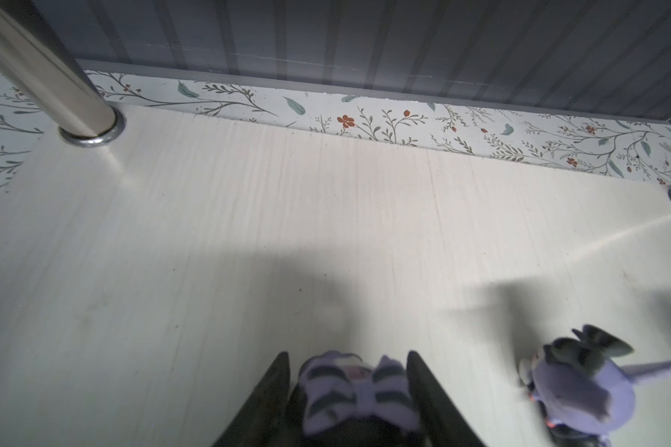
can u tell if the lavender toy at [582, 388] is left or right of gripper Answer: Looks like right.
